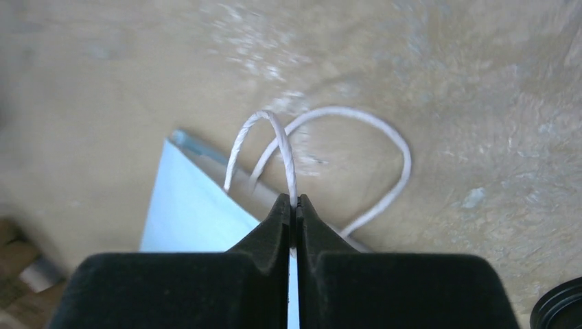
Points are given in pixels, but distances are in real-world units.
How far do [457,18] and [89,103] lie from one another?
0.273m

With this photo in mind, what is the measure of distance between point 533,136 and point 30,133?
410 mm

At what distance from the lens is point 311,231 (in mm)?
95

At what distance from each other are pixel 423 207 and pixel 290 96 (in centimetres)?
11.2

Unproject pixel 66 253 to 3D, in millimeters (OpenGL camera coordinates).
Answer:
(-291, -106, -371)

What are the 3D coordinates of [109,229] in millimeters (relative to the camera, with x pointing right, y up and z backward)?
(-201, -64, -318)

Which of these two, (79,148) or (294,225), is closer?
(294,225)

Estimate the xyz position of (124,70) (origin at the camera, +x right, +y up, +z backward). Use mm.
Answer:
(-129, 74, -221)

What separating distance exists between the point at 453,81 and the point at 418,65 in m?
0.020

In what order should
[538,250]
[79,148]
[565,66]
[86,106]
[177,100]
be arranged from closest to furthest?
[565,66]
[538,250]
[177,100]
[86,106]
[79,148]

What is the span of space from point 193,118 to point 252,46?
0.237 feet

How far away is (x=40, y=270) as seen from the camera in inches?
16.30

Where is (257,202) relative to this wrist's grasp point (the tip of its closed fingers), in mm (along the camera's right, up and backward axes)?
(-28, -10, -79)

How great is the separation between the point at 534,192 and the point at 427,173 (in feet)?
0.189

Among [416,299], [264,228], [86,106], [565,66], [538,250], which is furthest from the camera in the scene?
[86,106]

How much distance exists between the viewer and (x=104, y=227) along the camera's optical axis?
320 mm

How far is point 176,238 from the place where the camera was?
0.926ft

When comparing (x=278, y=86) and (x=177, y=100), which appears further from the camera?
(x=177, y=100)

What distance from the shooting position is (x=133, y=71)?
21.9 centimetres

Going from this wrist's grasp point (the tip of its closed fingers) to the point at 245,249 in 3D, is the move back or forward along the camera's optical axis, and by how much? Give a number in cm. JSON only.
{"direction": "back", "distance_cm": 6.9}

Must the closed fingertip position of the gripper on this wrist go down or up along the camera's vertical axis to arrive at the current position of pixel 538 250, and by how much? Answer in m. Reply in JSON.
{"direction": "down", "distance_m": 0.035}

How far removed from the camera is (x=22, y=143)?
302 millimetres

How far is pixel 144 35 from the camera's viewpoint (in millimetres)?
203

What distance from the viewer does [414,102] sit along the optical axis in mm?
167

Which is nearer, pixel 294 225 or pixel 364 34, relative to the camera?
pixel 294 225

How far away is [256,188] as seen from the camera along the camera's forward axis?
0.743 ft

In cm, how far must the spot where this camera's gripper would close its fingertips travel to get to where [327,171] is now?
6.0
